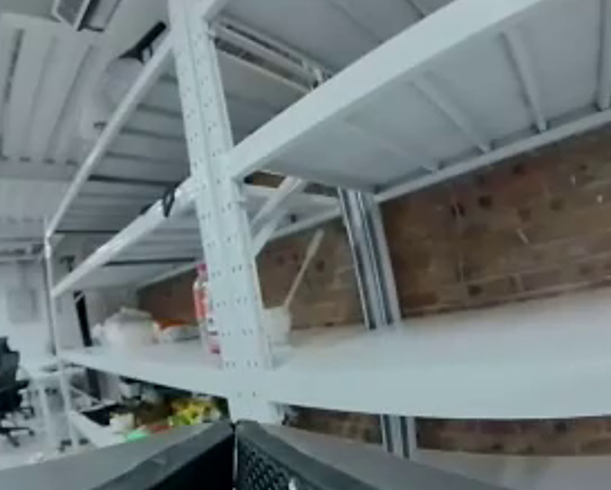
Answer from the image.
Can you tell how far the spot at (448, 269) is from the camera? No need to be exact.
I'd say 103 centimeters.
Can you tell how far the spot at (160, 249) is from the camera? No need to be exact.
I'd say 123 centimeters.
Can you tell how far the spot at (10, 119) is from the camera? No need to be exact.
I'd say 201 centimeters.
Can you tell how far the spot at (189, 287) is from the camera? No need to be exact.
I'd say 190 centimeters.
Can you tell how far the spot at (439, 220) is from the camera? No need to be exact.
I'd say 105 centimeters.
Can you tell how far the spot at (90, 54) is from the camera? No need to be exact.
I'd say 179 centimeters.
